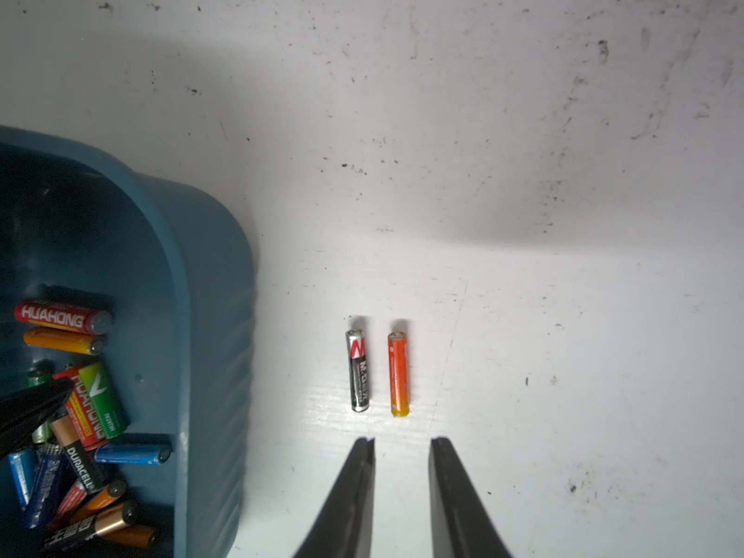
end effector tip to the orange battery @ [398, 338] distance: 7.3 cm
